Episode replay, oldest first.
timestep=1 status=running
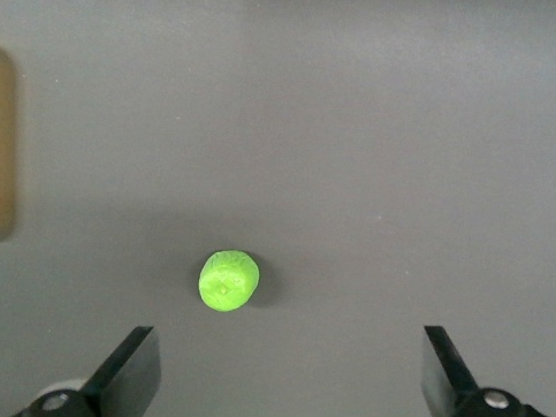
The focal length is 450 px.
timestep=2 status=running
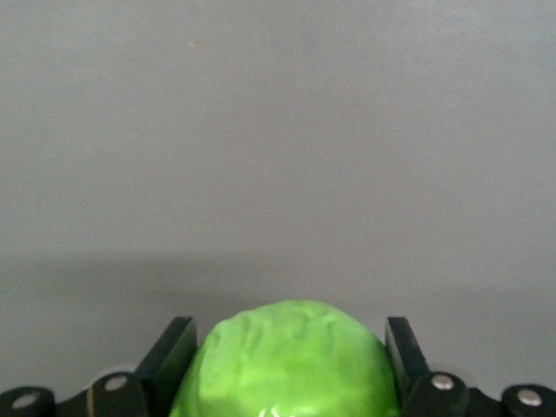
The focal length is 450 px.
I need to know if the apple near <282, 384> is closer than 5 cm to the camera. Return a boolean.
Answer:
false
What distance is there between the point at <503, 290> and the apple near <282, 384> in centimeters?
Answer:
27.7 cm
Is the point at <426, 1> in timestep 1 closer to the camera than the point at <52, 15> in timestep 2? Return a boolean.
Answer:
false
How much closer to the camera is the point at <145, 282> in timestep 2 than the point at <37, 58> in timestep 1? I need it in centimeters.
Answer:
23.2 cm
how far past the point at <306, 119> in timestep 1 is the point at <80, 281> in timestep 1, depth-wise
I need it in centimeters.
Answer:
9.0 cm
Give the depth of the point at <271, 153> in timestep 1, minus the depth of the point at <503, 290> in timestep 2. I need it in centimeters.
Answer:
25.4 cm
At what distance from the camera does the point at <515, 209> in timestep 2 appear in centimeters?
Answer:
31.7 cm
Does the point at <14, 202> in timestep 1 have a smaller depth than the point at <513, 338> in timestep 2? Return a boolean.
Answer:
false
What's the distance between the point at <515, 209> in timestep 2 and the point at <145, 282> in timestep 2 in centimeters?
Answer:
28.4 cm
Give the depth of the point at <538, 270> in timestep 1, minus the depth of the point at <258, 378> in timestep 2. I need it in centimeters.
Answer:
47.2 cm
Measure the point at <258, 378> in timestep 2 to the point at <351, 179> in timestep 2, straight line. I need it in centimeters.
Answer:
22.8 cm
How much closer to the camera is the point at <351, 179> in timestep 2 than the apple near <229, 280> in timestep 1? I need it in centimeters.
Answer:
22.7 cm
